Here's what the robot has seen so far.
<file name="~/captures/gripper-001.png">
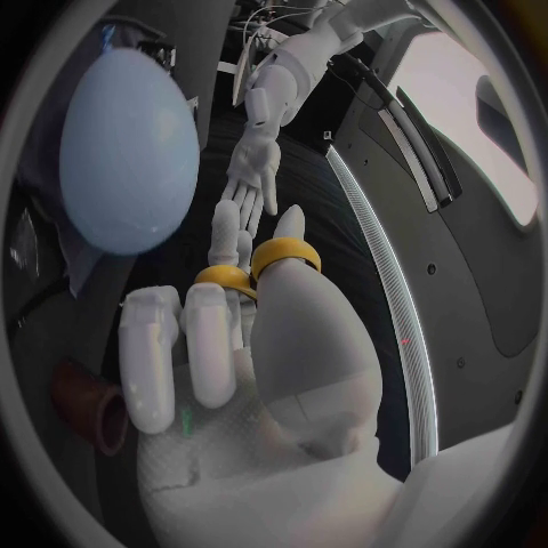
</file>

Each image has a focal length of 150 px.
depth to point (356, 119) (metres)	1.66
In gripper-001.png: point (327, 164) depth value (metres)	2.28
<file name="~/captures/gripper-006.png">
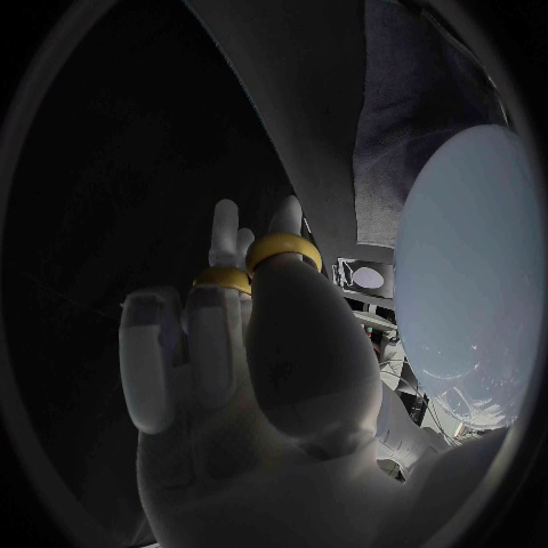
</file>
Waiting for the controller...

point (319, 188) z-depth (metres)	0.25
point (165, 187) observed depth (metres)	0.33
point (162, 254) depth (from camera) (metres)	0.35
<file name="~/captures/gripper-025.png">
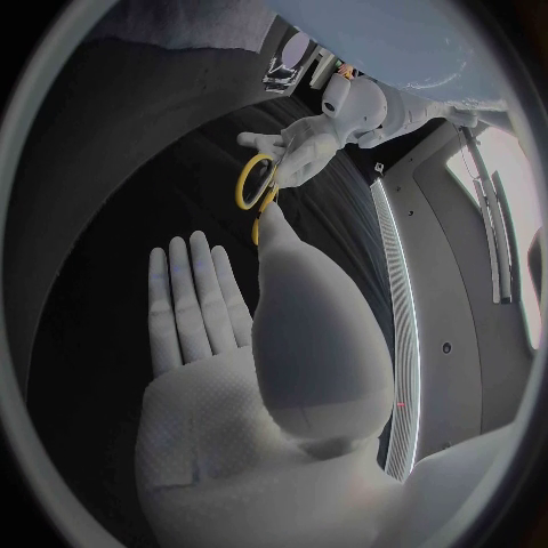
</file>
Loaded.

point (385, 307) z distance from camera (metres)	1.17
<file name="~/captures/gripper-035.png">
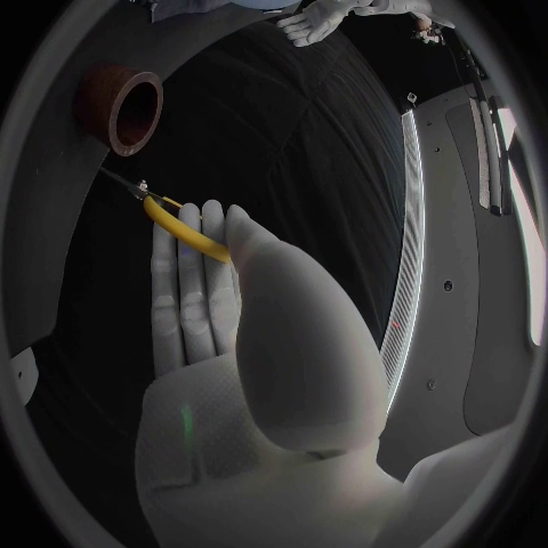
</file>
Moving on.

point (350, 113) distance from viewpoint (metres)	0.85
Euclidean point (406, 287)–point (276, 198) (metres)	1.27
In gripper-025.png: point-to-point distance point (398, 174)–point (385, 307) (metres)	1.80
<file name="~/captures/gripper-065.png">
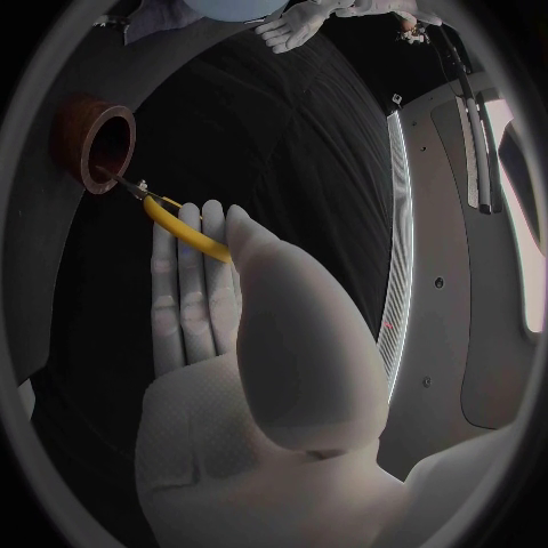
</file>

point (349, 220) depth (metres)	0.92
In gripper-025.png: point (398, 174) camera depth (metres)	1.68
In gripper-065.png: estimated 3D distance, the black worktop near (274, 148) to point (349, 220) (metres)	0.61
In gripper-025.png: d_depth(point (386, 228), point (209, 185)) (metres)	1.13
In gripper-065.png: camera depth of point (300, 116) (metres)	0.74
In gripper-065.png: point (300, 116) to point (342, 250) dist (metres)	0.72
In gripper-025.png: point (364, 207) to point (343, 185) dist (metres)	0.49
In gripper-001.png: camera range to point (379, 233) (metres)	1.36
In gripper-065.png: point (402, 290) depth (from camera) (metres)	1.03
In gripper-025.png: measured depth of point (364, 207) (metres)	1.57
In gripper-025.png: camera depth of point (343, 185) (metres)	1.33
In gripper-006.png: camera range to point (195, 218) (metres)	0.42
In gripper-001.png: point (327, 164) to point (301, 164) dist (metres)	0.83
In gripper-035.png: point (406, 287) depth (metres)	1.01
